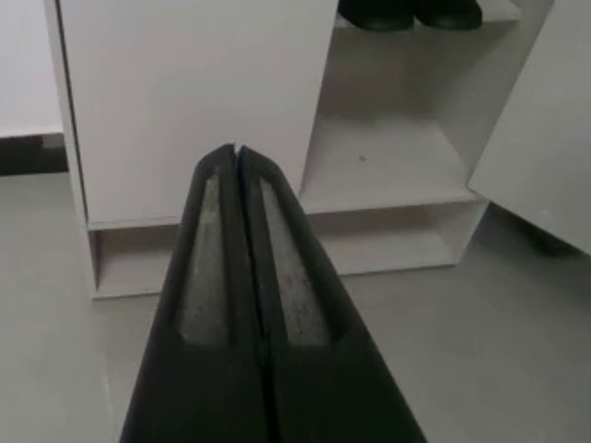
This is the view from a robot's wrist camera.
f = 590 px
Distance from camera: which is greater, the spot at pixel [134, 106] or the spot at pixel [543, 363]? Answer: spot at pixel [543, 363]
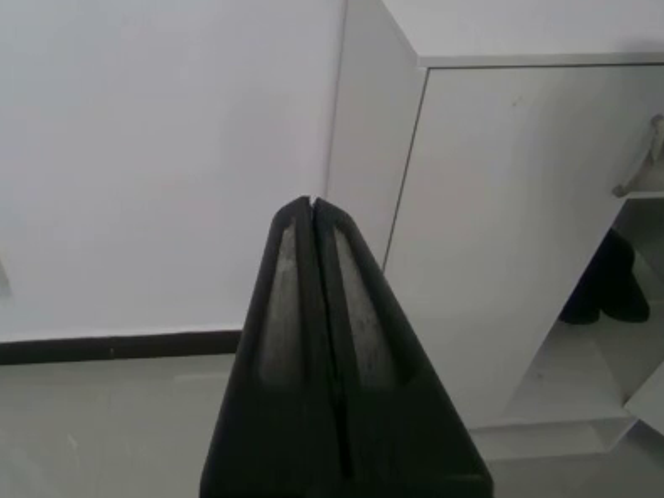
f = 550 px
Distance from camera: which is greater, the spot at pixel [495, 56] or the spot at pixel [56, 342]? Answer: spot at pixel [56, 342]
